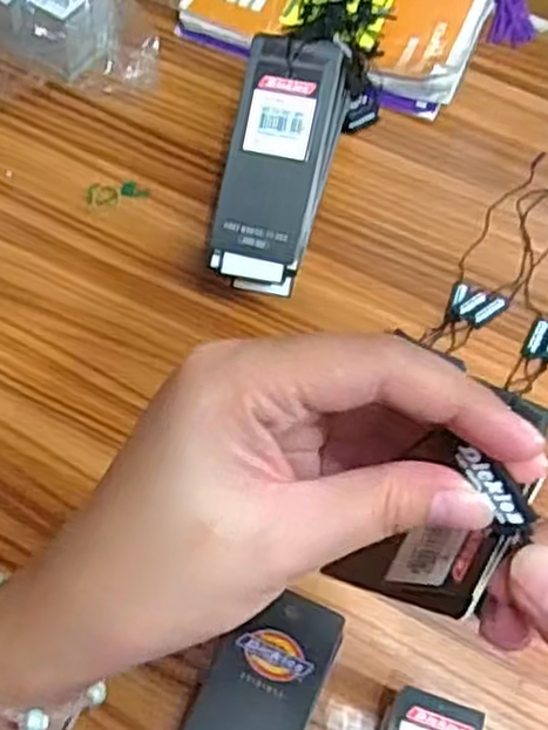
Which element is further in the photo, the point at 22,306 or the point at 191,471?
the point at 22,306

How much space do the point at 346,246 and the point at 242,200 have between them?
0.327 feet

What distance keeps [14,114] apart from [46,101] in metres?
0.025

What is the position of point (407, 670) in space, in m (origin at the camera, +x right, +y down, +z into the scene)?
(0.065, 0.152, 0.416)

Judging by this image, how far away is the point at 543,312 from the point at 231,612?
37.0cm

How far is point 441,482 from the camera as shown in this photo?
20.2cm

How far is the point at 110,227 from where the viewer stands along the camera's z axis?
520 mm

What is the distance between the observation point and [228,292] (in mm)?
507

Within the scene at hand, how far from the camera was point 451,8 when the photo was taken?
0.602 meters

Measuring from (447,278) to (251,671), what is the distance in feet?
0.874

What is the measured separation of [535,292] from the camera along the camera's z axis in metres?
0.519

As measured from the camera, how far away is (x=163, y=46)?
1.928ft

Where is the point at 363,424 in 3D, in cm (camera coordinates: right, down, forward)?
(2.4, 1.6, 22.5)

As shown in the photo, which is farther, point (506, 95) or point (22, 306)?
point (506, 95)

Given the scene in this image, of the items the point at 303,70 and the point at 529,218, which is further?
the point at 529,218

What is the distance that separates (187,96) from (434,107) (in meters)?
0.176

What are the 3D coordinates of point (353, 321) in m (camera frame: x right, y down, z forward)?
(0.047, -0.027, 0.501)

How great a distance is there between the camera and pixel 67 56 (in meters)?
0.557

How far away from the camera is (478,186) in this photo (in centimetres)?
55.2

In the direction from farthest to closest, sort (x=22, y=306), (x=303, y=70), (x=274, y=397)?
1. (x=22, y=306)
2. (x=303, y=70)
3. (x=274, y=397)

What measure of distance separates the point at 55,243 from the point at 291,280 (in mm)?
153

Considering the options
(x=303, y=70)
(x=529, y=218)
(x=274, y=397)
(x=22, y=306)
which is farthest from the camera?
(x=529, y=218)

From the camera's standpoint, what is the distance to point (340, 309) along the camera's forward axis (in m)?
0.507
